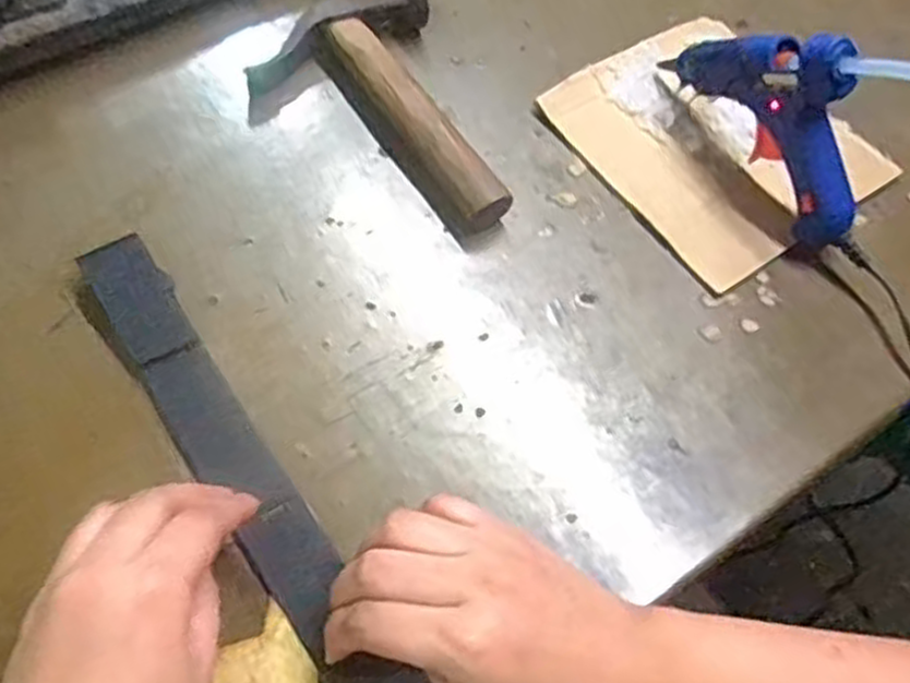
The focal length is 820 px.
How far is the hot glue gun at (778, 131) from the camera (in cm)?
43.2
